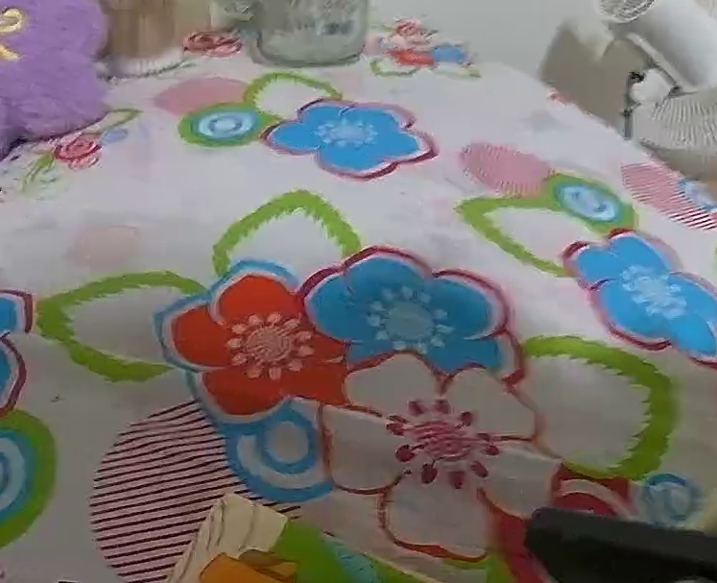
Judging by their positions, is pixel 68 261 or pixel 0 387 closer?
pixel 0 387

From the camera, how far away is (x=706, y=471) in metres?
0.168

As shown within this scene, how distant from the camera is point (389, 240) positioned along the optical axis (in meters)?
0.241

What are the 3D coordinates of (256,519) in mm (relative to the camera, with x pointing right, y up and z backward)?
(-22, -49, -121)

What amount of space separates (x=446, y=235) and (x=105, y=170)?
0.562 feet

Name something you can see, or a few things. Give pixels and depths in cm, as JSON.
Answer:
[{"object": "swab tub", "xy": [140, 18], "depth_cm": 35.2}, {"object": "counter", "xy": [126, 215], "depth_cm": 24.9}]

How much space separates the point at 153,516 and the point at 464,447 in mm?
92

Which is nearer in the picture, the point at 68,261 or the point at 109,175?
the point at 68,261

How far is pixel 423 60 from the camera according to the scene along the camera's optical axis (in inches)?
16.16

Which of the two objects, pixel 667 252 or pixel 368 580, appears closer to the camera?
pixel 368 580

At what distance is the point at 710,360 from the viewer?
20.7 centimetres

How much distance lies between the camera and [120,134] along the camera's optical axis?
1.010 feet

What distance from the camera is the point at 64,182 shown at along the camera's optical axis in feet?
0.889

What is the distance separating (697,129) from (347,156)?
51.5 cm

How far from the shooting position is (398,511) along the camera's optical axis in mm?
153

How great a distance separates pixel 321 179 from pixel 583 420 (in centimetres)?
16.0

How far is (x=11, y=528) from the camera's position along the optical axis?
13.8 cm

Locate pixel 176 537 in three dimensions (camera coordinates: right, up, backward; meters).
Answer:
(-0.049, -0.064, -0.142)
